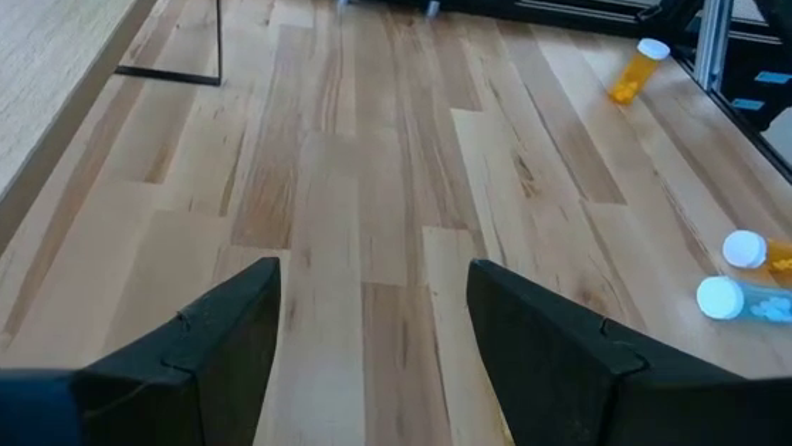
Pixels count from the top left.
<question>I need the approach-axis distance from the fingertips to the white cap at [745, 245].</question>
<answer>~0.198 meters</answer>
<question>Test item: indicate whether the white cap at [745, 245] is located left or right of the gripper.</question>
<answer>Right</answer>
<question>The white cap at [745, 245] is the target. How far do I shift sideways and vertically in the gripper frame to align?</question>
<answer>Right by 0.277 meters / down by 0.084 meters</answer>
